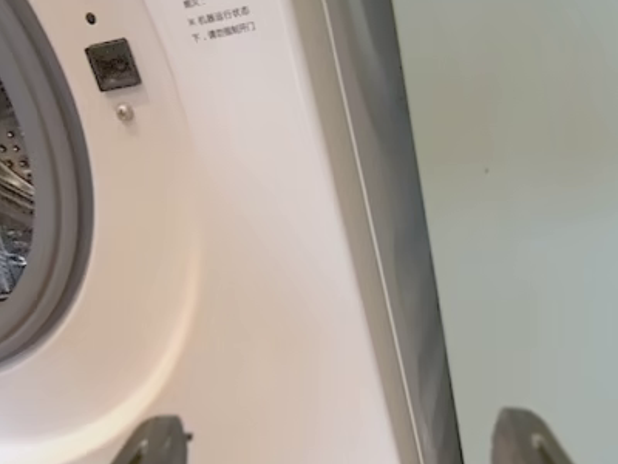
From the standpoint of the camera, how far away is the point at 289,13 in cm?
33.2

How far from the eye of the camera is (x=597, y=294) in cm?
37.9

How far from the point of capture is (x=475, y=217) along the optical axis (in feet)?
1.213

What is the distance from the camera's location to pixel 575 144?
1.129ft

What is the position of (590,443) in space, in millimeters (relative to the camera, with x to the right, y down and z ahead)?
(165, 123, 427)

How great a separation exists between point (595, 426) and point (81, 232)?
0.314 meters

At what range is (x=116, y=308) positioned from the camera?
0.456m

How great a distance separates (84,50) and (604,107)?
0.243m

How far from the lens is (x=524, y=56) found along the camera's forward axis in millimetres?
329

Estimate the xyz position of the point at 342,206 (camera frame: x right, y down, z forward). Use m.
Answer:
(0.017, -0.012, 0.374)

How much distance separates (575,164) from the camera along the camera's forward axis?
0.348 metres

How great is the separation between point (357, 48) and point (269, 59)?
0.130 ft

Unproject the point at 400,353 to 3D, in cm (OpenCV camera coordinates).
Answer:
(5.2, 6.9, 42.1)

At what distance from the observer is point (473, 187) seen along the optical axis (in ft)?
1.186

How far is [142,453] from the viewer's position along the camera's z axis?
0.303 feet

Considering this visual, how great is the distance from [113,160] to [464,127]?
0.182 m

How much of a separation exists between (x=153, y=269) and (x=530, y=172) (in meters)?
0.213

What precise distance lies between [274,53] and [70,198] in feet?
0.505
